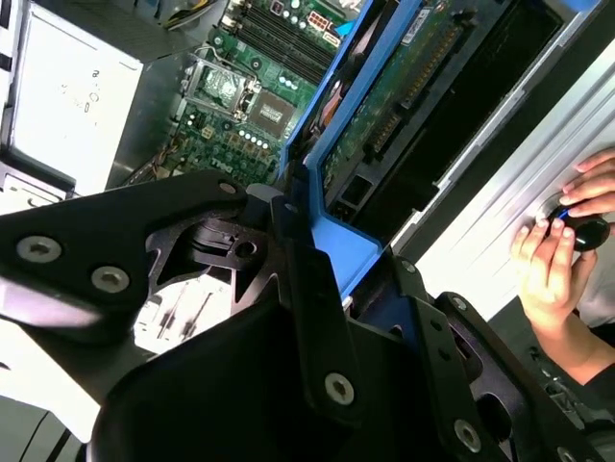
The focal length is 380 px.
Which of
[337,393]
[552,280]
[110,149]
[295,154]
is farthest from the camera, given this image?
[552,280]

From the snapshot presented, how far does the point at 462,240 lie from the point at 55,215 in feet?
1.67

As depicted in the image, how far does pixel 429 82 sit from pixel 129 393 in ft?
0.36

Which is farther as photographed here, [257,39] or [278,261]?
[257,39]

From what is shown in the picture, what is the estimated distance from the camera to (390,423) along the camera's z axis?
0.07 metres

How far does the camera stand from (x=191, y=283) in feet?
1.81

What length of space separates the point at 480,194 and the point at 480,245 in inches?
3.02

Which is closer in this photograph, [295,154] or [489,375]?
[489,375]

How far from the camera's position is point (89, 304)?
6.2 cm

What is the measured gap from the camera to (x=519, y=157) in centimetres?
45.2

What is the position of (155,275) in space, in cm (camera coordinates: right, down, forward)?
(-3.7, 1.1, 9.2)

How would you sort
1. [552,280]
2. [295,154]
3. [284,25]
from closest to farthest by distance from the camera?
[295,154], [284,25], [552,280]

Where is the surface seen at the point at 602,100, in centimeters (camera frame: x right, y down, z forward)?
(32.7, -14.2, 41.5)

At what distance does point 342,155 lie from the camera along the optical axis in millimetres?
142

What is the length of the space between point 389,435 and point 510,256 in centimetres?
51.6

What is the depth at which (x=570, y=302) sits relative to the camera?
48.3 centimetres

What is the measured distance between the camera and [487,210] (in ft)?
1.60

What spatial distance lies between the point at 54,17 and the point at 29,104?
69 millimetres

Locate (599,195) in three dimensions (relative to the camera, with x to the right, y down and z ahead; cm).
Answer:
(33.3, -3.8, 42.7)

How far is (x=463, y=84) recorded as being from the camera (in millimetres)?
111

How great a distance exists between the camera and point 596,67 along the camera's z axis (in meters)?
0.40

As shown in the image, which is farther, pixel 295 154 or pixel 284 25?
pixel 284 25

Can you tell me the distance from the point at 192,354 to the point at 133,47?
0.939ft
